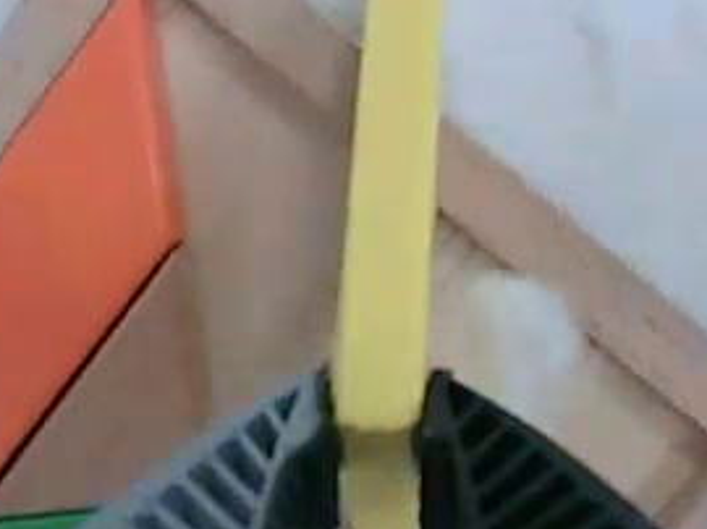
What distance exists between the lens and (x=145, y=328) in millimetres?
169

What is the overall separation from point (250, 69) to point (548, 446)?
0.245 ft

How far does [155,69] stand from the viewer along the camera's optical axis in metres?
0.16

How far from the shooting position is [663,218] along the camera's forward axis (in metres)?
0.16

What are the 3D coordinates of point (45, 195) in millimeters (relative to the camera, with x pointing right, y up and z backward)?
(-42, 10, -166)

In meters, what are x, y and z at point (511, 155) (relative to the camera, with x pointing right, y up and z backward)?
(0.022, 0.015, -0.162)

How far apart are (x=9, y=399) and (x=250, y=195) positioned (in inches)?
1.78

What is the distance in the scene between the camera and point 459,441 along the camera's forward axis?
116 mm

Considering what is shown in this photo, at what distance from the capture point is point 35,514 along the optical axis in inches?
6.88

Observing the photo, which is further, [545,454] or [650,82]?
[650,82]

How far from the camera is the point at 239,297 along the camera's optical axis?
168 millimetres

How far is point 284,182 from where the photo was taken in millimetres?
165

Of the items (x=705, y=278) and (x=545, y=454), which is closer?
(x=545, y=454)

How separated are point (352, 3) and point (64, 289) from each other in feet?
0.19

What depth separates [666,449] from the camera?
166 mm
